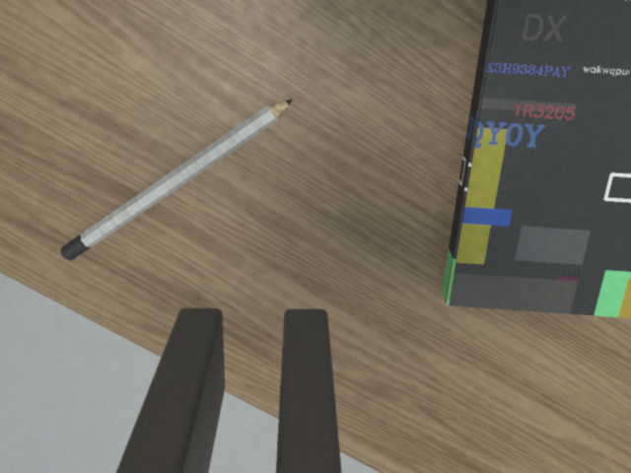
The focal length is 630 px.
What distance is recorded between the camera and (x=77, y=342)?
127.8 centimetres

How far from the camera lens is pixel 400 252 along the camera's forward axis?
285mm

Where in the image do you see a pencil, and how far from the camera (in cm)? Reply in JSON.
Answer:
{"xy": [175, 179], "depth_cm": 26.6}

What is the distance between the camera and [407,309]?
29.5cm

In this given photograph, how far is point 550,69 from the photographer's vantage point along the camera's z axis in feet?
0.793

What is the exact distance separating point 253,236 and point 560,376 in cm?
16.3

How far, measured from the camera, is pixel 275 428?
134.9 centimetres

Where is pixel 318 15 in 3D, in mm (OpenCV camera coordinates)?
(1, -87, 248)

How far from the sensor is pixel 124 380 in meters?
1.311

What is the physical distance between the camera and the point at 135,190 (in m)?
0.276

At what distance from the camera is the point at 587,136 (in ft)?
0.823

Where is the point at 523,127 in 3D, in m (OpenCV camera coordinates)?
(0.081, -0.043, 0.250)

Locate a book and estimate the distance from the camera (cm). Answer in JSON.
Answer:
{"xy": [589, 164], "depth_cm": 25.5}

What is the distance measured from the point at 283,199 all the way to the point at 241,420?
1151 millimetres

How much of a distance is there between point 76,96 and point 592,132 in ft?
0.686

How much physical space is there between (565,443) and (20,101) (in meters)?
0.304
